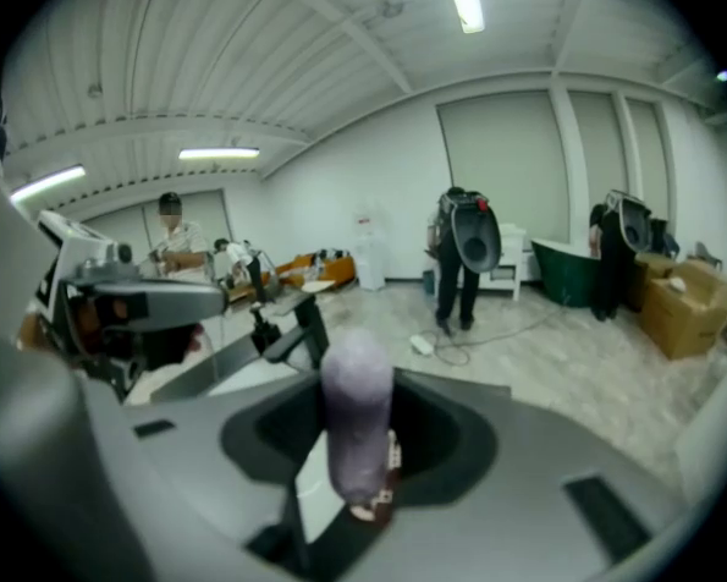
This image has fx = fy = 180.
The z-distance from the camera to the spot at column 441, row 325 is 1.69 m.
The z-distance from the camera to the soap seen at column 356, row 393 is 0.07 m.
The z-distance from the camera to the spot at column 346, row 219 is 3.14 m.
